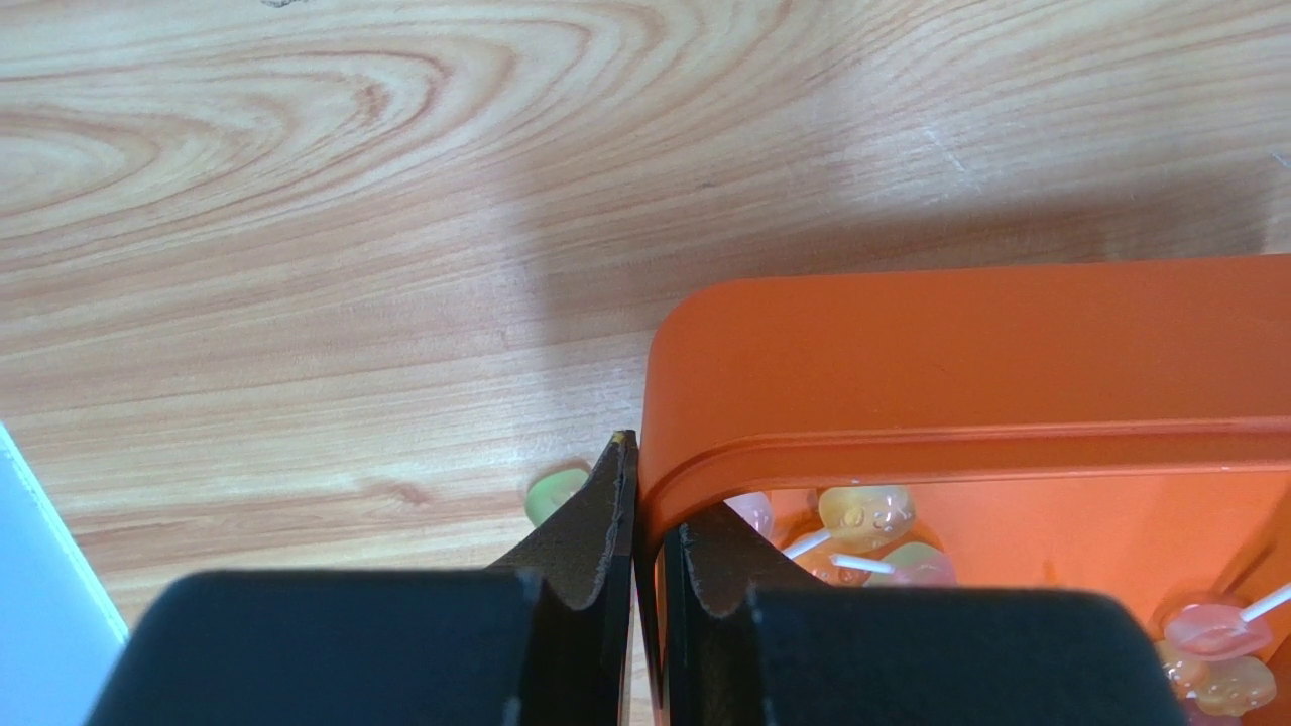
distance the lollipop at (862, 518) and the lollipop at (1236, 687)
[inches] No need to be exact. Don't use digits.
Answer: Five inches
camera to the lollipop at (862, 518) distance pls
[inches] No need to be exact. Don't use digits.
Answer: Seven inches
